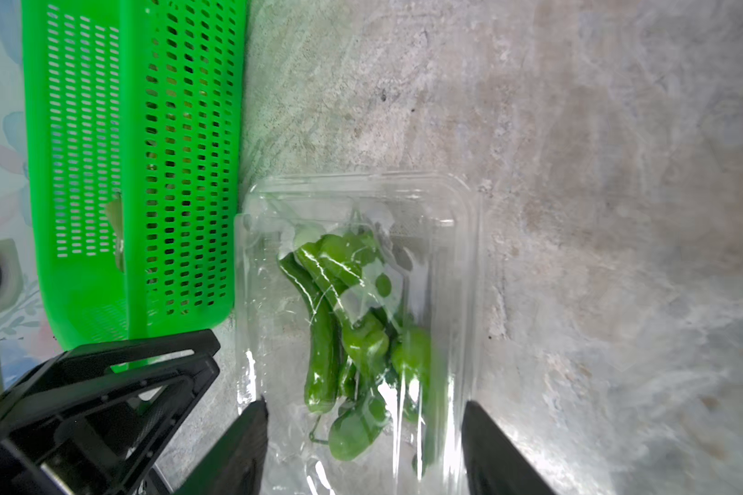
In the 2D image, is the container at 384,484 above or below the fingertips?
In the 2D image, the container at 384,484 is below the fingertips.
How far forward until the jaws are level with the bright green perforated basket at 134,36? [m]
Approximately 0.154 m.
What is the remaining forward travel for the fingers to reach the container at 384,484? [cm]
Approx. 5.5 cm.
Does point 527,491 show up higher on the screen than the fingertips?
No.
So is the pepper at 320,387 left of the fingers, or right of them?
From what I can see, left.
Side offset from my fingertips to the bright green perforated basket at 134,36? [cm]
Looks like 14.4 cm left.
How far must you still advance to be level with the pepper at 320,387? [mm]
Approximately 58 mm.
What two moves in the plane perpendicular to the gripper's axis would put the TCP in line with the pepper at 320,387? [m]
Go 0.029 m left and 0.058 m down.
